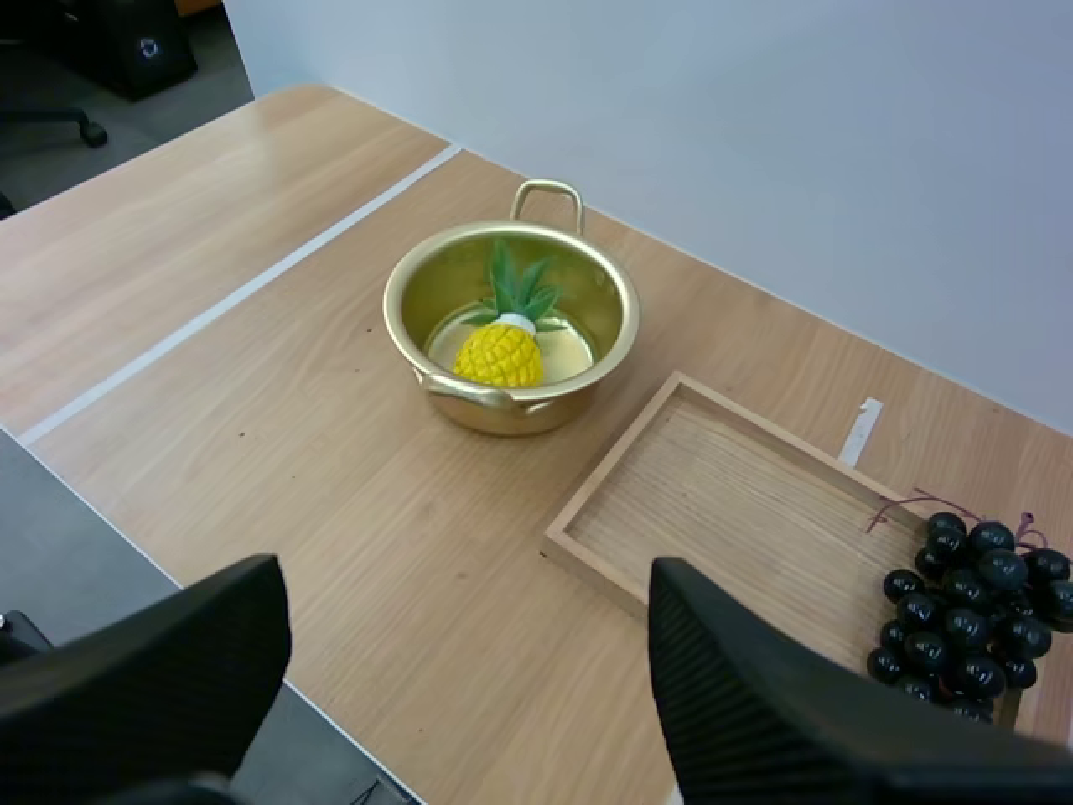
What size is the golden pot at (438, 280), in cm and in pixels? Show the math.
Real span ≈ 16.0 cm
Opposite edges: (461, 225), (573, 416)
Apparent span = sqrt((573 - 461)^2 + (416 - 225)^2) = 221 px
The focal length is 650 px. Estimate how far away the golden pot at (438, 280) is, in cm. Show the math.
Depth = focal length * real span / apparent span = 650 * 16.0 / 221 = 47.1 cm
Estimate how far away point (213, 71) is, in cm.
207.7
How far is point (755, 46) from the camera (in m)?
0.427
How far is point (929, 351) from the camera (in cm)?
50.0
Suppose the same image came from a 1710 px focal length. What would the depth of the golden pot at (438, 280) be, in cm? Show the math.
Depth = focal length * real span / apparent span = 1710 * 16.0 / 221 = 123.8 cm
